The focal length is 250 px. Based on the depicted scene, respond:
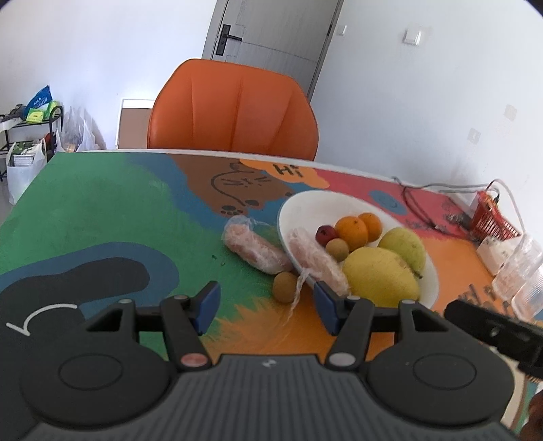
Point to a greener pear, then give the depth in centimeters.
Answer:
[404,246], 23.8 centimeters

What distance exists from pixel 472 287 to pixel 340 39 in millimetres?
1785

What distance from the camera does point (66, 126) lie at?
115.3cm

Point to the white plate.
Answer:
[305,204]

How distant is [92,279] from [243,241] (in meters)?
0.146

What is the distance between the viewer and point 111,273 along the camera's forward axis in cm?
18.9

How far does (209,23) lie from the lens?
48.10 inches

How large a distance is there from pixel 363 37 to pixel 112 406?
5.884 feet

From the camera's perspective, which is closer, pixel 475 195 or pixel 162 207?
pixel 162 207

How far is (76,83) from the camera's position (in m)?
1.136

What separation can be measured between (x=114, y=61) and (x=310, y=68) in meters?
1.423

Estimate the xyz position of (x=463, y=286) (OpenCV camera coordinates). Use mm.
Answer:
(320, 99, 314)

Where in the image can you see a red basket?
(492, 221)

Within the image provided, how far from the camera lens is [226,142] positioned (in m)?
0.687

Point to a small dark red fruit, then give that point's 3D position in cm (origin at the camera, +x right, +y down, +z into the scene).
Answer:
(326,234), at (6.5, 0.9, 27.9)

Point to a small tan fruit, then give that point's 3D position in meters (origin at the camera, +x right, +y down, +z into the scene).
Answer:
(337, 249), at (0.072, 0.025, 0.258)

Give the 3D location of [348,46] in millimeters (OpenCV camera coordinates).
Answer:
(538, -1205, 1312)

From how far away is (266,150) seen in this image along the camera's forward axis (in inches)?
28.23

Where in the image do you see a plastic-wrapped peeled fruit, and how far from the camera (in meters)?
(253,245), 0.237 meters

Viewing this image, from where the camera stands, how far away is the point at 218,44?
1.339 metres

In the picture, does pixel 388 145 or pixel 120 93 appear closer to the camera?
pixel 388 145

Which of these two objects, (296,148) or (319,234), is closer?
(319,234)

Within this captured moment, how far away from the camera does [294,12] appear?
129.8 cm
